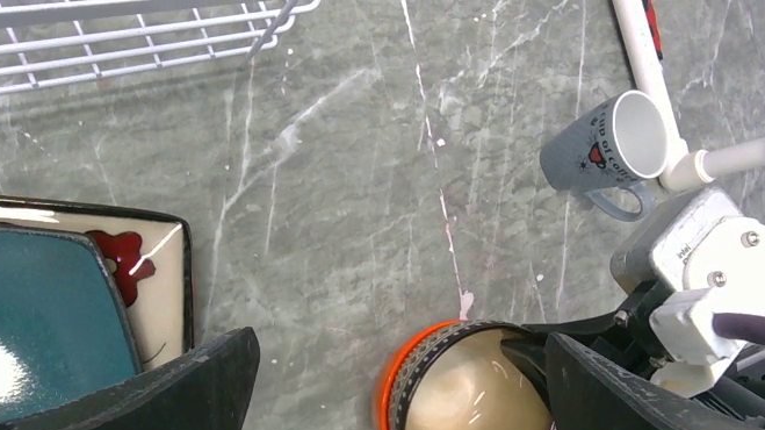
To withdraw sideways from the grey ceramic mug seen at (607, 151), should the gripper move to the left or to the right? Left
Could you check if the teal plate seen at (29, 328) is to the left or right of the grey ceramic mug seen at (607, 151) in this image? Left
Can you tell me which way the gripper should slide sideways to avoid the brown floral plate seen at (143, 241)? Right
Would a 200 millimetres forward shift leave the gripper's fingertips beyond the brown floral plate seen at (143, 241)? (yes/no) Yes
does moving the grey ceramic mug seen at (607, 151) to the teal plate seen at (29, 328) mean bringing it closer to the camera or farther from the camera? Closer
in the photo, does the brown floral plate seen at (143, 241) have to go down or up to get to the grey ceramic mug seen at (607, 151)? Up
